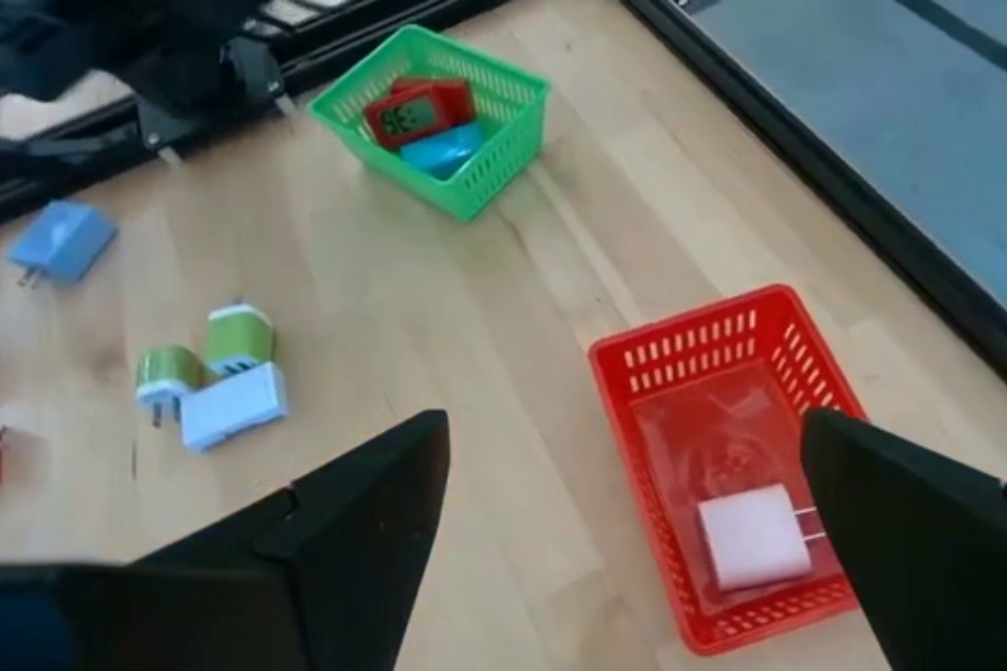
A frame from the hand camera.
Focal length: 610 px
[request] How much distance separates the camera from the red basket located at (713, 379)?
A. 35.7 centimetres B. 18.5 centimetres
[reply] A. 35.7 centimetres
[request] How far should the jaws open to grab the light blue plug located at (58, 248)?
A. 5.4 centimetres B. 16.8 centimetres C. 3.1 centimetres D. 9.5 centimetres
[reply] A. 5.4 centimetres
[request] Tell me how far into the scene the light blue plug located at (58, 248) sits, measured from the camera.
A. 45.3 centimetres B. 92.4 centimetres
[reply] A. 45.3 centimetres
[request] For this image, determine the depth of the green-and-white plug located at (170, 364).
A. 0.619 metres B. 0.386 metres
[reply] B. 0.386 metres
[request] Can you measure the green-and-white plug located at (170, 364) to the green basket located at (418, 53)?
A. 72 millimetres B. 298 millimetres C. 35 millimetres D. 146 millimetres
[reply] B. 298 millimetres
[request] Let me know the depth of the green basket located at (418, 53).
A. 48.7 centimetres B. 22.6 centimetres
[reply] A. 48.7 centimetres
